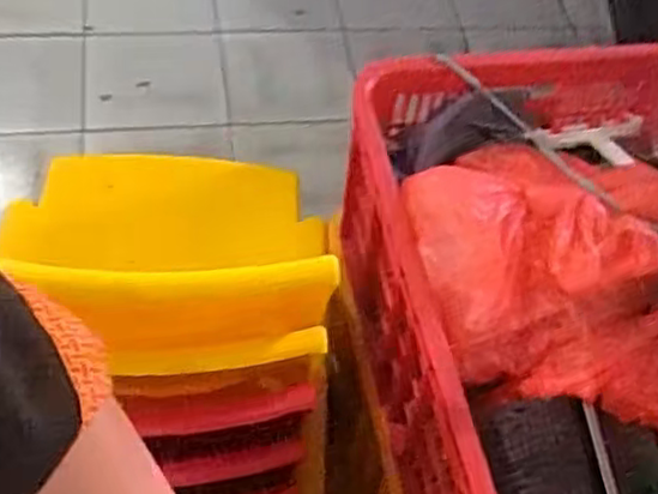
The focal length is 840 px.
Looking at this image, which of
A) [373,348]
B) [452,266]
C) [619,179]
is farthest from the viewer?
[373,348]

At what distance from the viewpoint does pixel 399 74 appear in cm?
91.0

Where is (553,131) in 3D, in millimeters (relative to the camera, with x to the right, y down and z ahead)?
(272, -140, 1003)

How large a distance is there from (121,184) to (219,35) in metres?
1.333

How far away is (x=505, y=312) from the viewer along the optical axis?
0.740 metres

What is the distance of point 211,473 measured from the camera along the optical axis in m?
0.705

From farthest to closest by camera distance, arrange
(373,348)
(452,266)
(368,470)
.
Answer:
(368,470), (373,348), (452,266)

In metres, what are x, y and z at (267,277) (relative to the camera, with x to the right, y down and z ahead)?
(-0.040, 0.020, 0.553)

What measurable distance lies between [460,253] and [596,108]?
38.5cm

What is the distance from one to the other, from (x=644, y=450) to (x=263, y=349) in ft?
1.470

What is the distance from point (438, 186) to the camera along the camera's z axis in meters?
0.774

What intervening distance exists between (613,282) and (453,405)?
0.178 m

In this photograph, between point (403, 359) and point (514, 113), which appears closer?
point (403, 359)

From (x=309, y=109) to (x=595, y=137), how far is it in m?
1.428

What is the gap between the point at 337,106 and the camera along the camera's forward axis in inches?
93.53

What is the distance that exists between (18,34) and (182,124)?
430 millimetres

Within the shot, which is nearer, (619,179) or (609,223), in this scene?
(609,223)

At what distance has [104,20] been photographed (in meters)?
2.129

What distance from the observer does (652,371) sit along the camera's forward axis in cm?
71.5

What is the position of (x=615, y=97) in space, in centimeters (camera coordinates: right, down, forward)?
(34.6, -18.0, 99.5)

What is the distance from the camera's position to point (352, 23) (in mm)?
2294

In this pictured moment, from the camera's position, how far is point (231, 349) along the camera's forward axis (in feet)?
1.986
